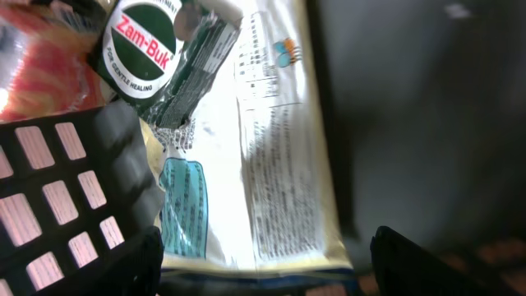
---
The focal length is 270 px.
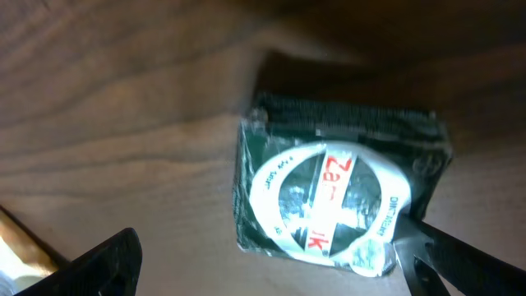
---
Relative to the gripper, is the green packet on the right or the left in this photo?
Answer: right
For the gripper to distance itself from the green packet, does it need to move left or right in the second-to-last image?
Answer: right
